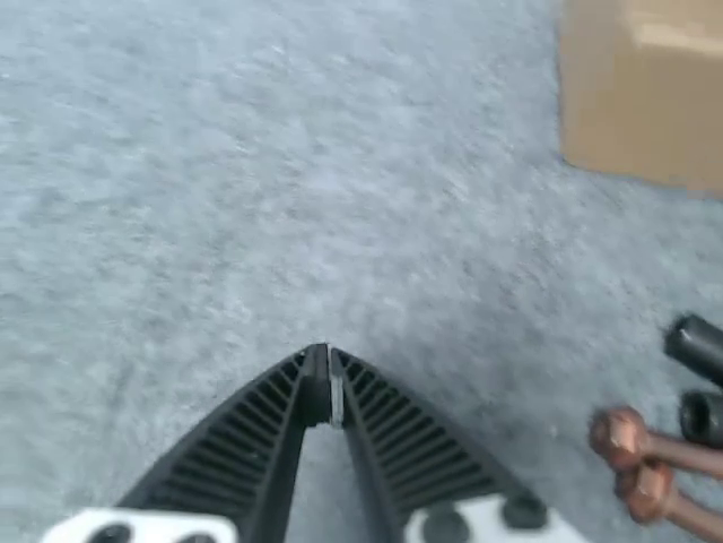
**Question:** Based on this photo, what's the distance between the carpet at <226, 171> and the spot at pixel <148, 255> (centimeters)?
**Answer:** 5.0 centimeters

**Question:** Based on this photo, what's the distance between the spot at pixel <131, 390> and the spot at pixel <412, 132> (centimeters)?
**Answer:** 16.4 centimeters

**Question:** Based on this photo, what's the distance between the spot at pixel <113, 472> and the spot at pixel <532, 302> (centimeters)?
**Answer:** 16.0 centimeters

**Question:** Based on this photo, what's the distance between the spot at pixel <287, 209> and the spot at pixel <176, 250> (centimeters)?
**Answer:** 4.7 centimeters

**Question:** Of the spot at pixel <532, 302> and the spot at pixel <131, 390>, which one is farther from the camera?
**Answer:** the spot at pixel <532, 302>

**Question:** Which of the spot at pixel <113, 472> and the spot at pixel <412, 132> is the camera farther from?
**Answer:** the spot at pixel <412, 132>

**Question:** the camera and the carpet at <226, 171> less than 50 centimeters apart?
**Answer:** yep

